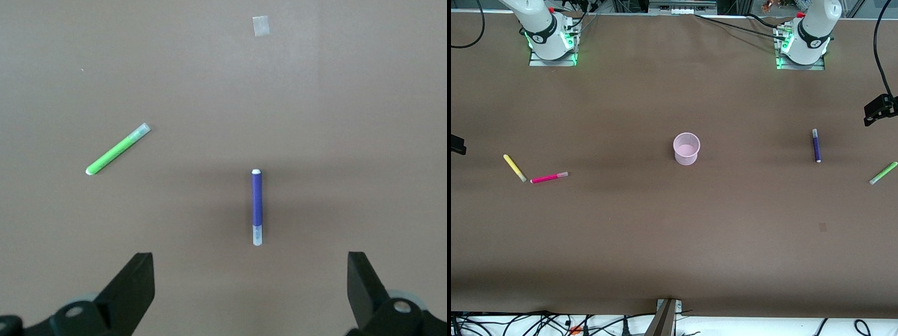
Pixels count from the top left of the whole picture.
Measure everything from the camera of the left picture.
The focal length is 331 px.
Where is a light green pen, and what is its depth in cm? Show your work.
Pixel: (117, 150)
Opposite edges: (86, 173), (148, 125)
Size in pixels = √((148 - 86)² + (173 - 125)²) = 78 px
Actual size ≈ 13.6 cm
Depth = focal length · actual size / size in pixels = 331 · 13.6 / 78 = 57.7 cm
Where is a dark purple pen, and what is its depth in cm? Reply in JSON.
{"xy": [257, 205], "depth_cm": 55.4}
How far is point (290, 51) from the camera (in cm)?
52.5
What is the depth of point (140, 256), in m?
0.144
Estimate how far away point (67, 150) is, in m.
0.555
